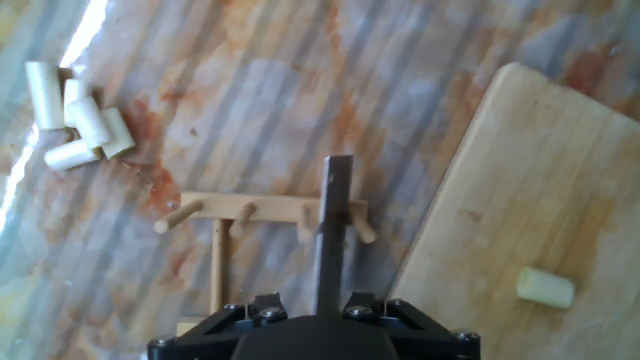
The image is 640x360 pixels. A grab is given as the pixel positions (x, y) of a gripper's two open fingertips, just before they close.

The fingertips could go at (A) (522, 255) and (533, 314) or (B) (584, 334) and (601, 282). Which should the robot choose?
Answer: A

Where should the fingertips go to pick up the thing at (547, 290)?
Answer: [[535, 311], [549, 258]]

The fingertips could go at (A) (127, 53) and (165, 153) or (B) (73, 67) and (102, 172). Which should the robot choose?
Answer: B

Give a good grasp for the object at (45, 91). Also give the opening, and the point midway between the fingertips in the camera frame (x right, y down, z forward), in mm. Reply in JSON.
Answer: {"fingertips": [[67, 70], [105, 171]], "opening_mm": 86, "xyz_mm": [-192, -44, 369]}

